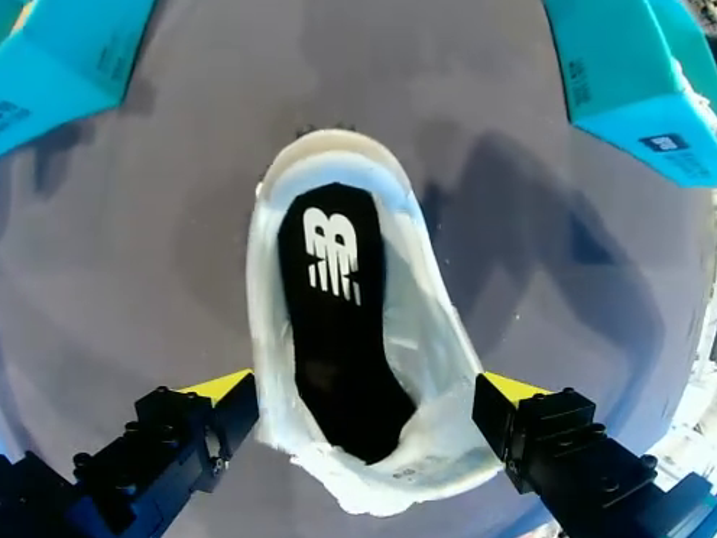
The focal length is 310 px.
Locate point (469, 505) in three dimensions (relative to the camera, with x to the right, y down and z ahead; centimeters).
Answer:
(13.7, 30.0, 28.0)

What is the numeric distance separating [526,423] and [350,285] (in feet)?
0.417

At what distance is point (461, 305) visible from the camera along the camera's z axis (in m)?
0.235

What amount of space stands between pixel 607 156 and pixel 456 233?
0.758 ft

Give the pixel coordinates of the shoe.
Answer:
[441,386]

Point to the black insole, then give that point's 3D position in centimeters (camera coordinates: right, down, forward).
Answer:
[334, 313], at (-1.4, 2.7, 18.2)

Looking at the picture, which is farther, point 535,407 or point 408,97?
point 408,97

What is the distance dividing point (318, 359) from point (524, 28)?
367 mm

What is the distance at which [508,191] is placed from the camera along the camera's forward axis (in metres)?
0.227

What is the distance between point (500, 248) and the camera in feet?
0.765

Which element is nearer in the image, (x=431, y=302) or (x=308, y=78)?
(x=431, y=302)

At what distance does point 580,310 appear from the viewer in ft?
0.852

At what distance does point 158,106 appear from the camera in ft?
0.576

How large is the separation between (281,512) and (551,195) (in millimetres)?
421

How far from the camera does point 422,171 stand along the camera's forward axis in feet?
0.703

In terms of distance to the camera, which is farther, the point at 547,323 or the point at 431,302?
the point at 547,323

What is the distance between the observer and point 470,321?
0.782 ft

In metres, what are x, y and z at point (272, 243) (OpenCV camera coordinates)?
(-0.037, -0.011, 0.128)

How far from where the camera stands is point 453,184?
0.219 m
